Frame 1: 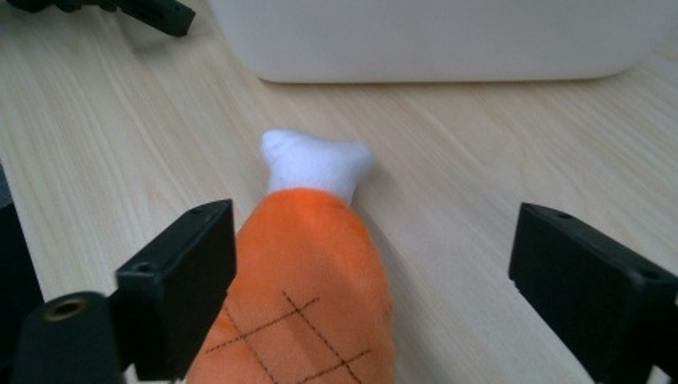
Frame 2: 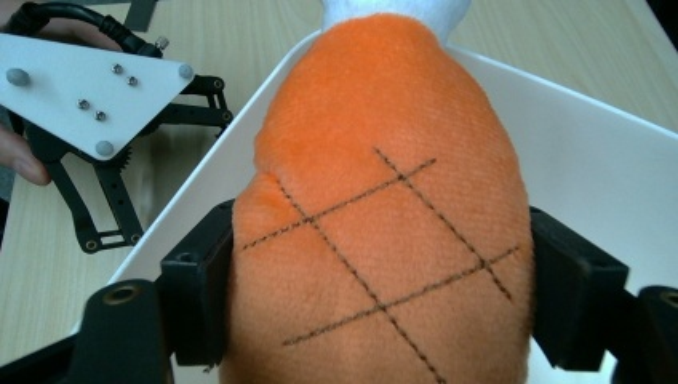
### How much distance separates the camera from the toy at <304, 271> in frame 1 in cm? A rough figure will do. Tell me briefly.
The camera is 13 cm from the toy at <304, 271> in frame 1.

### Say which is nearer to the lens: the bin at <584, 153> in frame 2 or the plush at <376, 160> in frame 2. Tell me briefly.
The plush is nearer the lens.

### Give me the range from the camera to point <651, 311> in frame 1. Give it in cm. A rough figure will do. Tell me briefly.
Around 6 cm.

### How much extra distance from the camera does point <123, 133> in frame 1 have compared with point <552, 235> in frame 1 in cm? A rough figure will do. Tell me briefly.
I'd say 14 cm.

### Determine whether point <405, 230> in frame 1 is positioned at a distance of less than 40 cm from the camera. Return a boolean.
true

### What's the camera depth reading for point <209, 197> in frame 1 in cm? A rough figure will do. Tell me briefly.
19 cm, roughly.

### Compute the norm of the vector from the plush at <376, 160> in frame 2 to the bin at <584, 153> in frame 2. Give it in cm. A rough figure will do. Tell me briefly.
Roughly 14 cm in a straight line.

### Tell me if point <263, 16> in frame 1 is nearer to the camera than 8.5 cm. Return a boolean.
false

